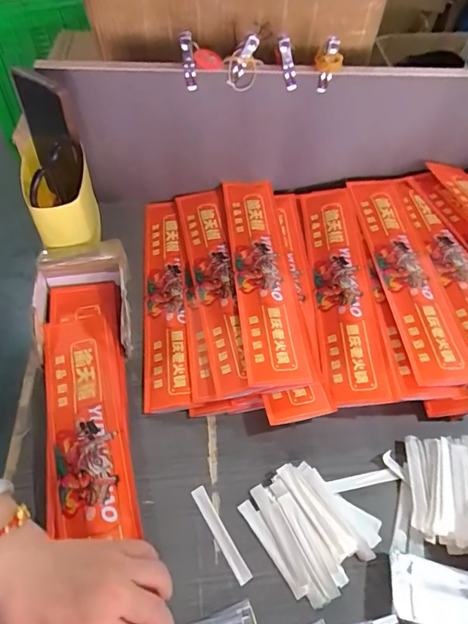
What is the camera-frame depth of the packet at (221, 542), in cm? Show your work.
Edges: (195, 488), (247, 582)
Actual size parallel to the image plane ~ 10.2 cm
Apparent size = sqrt((247 - 195)**2 + (582 - 488)**2) = 107 px
Focal length ~ 420 px
Distance from the camera = focal length * actual size / apparent size = 420 * 10.2 / 107 = 40.0 cm
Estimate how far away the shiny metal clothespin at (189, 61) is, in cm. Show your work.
Edges: (184, 30), (193, 91)
Actual size parallel to the image plane ~ 7.3 cm
Apparent size = sqrt((193 - 184)**2 + (91 - 30)**2) = 62 px
Distance from the camera = focal length * actual size / apparent size = 420 * 7.3 / 62 = 49.5 cm
